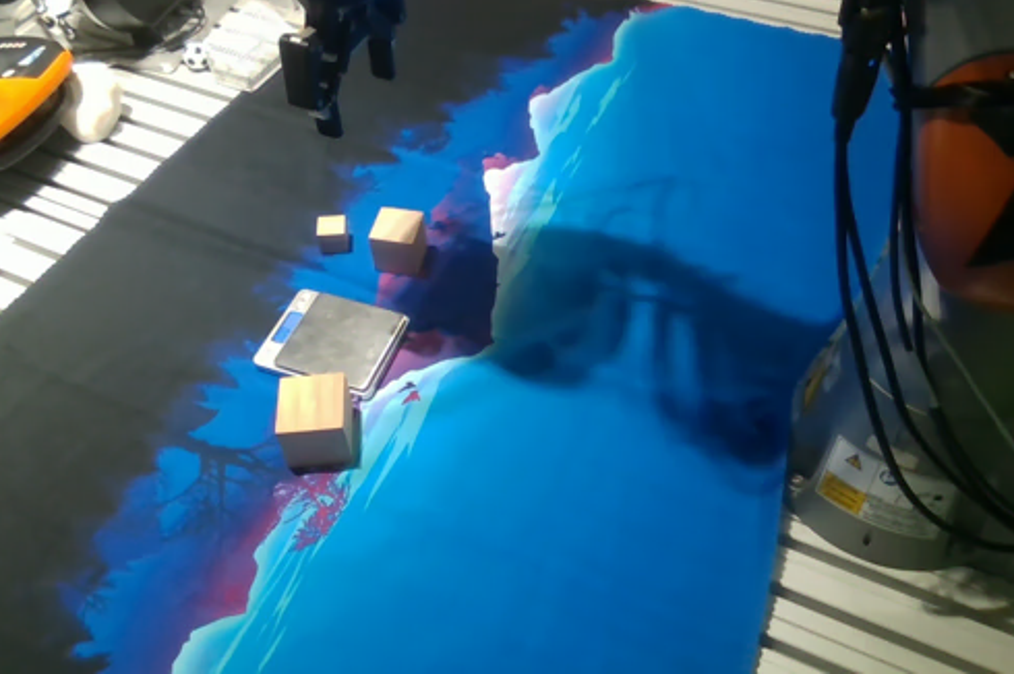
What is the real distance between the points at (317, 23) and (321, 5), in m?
0.019
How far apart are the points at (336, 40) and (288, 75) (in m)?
0.048
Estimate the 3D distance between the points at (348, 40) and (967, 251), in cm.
47.7
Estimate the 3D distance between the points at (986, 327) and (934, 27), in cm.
16.8
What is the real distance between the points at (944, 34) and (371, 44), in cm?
49.7
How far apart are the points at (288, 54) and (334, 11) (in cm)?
4.9
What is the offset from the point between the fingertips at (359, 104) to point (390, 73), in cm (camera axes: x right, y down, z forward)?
2.6, -3.2, 1.8
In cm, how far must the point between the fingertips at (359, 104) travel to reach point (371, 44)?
5.5
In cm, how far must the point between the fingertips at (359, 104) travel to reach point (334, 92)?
6.7
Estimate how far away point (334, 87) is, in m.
0.769
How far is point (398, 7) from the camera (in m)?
0.822
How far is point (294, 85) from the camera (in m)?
0.753
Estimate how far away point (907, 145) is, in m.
0.523
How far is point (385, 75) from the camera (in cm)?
85.8
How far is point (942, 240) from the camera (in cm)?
51.5
